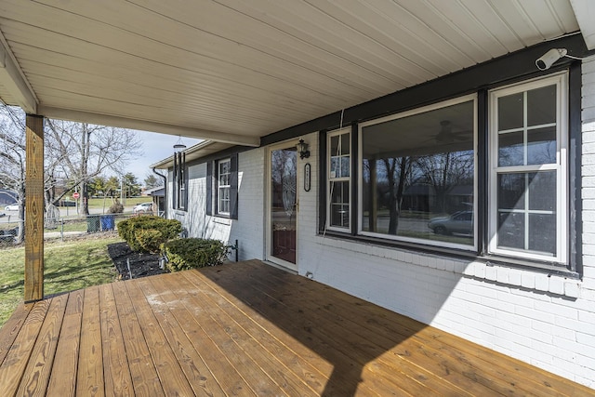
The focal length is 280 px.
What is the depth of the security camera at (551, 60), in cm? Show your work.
Opposite edges: (537, 68), (564, 48)
Physical size ≈ 22.3 cm
Apparent size = √((564 − 537)² + (68 − 48)²) = 34 px
Distance = focal length × physical size / apparent size = 280 × 22.3 / 34 = 183.6 cm
